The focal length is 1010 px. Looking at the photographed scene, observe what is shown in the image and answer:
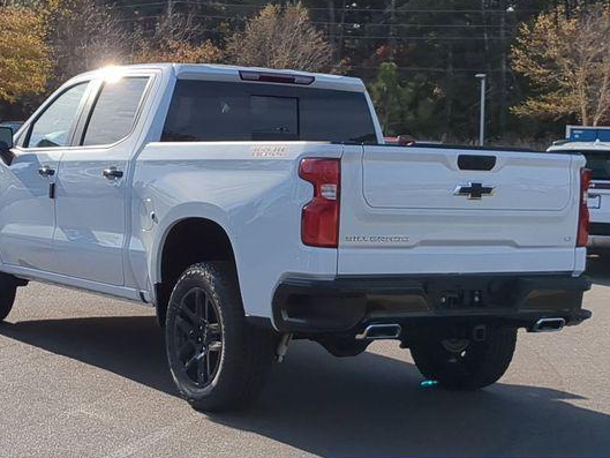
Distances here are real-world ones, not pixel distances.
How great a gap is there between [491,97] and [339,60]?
9165 millimetres

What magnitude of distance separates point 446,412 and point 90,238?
2670 millimetres

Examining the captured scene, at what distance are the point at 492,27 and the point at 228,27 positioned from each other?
1508cm

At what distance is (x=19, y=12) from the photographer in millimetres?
40229

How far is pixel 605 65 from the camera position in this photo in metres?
45.7

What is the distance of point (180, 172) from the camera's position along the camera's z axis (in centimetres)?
609

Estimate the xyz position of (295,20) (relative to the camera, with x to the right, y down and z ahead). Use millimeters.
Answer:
(-408, -9205, 44623)

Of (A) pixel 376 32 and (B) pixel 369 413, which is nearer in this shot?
(B) pixel 369 413

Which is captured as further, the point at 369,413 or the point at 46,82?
the point at 46,82

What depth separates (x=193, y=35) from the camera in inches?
1892

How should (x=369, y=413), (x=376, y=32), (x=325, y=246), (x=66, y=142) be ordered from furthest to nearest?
(x=376, y=32), (x=66, y=142), (x=369, y=413), (x=325, y=246)

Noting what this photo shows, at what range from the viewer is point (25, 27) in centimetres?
3804

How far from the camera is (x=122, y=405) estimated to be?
20.4 feet

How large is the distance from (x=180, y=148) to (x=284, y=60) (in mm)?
37305

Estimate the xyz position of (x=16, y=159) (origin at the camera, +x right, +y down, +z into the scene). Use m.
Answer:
(-2.26, -0.54, 7.88)

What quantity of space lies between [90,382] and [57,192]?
1.45 meters

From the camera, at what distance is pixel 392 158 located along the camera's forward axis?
531cm

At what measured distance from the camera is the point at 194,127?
6848 millimetres

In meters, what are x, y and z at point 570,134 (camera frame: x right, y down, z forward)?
(8.30, -2.96, 31.89)

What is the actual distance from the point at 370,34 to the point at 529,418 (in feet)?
179

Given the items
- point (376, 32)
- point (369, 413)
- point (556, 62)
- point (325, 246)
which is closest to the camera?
point (325, 246)

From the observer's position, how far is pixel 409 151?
17.6 feet

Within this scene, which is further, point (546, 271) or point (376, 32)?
point (376, 32)
